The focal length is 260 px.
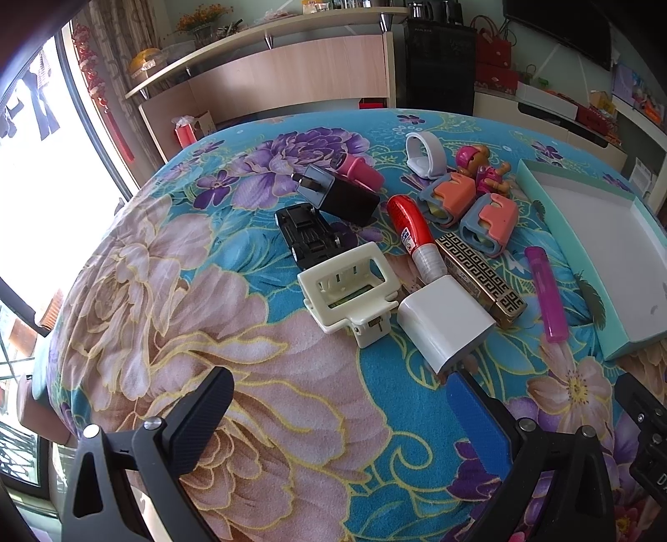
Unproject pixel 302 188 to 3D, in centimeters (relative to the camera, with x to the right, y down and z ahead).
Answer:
(-2.8, -8.1, 18.3)

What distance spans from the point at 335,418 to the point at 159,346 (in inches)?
5.88

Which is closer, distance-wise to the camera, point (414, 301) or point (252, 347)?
point (414, 301)

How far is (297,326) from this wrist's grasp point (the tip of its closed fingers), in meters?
0.04

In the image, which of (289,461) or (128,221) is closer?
(289,461)

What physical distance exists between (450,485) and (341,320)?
0.11 metres

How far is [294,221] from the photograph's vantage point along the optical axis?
181 millimetres

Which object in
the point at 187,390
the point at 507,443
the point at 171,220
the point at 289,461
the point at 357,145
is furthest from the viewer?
the point at 357,145

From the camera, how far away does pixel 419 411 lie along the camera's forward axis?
12.2 centimetres

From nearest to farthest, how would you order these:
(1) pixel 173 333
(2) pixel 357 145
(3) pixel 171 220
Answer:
(1) pixel 173 333
(3) pixel 171 220
(2) pixel 357 145

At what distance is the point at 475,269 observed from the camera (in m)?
0.15

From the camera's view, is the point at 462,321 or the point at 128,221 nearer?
the point at 462,321

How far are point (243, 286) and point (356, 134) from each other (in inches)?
11.14

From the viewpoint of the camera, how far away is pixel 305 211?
0.19 meters

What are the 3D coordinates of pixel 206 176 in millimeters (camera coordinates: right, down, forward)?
(-185, -165, 296)

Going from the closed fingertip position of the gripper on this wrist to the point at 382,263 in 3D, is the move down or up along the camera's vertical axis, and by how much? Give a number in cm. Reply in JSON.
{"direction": "up", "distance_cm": 5.3}

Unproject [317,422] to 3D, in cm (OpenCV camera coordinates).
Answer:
(-1.2, 6.9, 12.6)

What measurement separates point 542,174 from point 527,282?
0.605 feet

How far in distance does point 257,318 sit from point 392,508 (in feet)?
0.47

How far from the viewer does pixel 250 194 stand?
0.26 meters

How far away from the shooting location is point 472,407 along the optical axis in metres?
0.08

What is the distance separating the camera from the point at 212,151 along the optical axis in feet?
1.21

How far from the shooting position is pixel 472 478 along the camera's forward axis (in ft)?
0.31

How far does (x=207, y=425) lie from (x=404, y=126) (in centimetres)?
41.1

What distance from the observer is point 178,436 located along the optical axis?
2.37 inches

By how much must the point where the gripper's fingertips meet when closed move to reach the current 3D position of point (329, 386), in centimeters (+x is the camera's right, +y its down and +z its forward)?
(-0.5, 1.7, 0.6)

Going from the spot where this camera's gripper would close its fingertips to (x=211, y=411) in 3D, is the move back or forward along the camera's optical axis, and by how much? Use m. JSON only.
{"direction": "back", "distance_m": 0.047}
